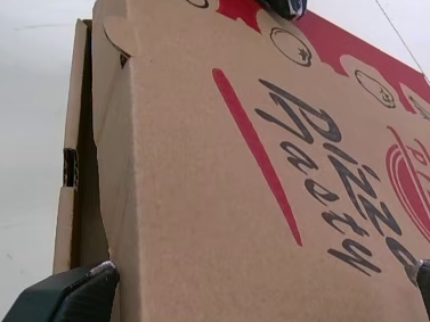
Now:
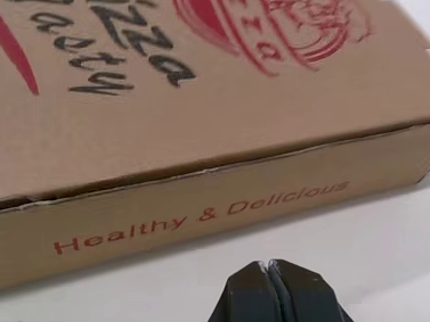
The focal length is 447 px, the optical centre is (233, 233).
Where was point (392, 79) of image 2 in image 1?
out of view
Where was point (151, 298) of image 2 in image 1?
out of view
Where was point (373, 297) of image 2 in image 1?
out of view
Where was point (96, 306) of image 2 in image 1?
out of view
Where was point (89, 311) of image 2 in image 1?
out of view
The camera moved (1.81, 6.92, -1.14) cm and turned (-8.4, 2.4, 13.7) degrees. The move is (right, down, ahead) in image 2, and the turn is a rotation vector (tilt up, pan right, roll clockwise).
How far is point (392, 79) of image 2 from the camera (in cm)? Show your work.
Same point in image 1: out of view, so can't triangulate
Depth by eye ≈ 15.7 cm
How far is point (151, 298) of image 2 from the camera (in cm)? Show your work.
Same point in image 1: out of view, so can't triangulate
Depth by eye ≈ 14.5 cm
